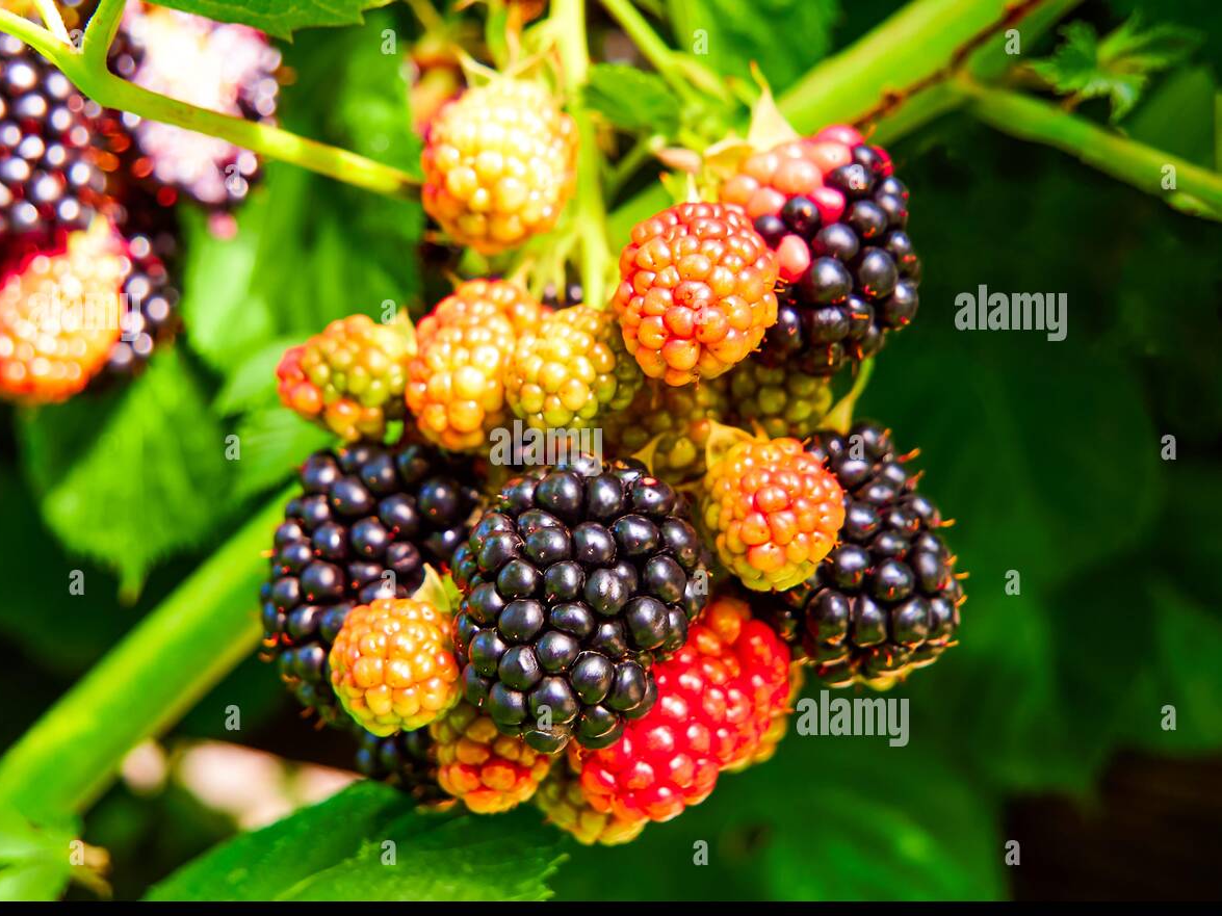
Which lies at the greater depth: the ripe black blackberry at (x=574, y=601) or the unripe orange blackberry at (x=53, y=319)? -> The farther one is the unripe orange blackberry.
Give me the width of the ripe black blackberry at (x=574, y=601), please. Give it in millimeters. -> 22mm wide.
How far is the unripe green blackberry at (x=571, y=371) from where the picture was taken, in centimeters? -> The camera is 13.3cm from the unripe green blackberry at (x=571, y=371).
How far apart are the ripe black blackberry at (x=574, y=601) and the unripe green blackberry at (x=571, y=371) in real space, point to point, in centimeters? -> approx 1.7cm
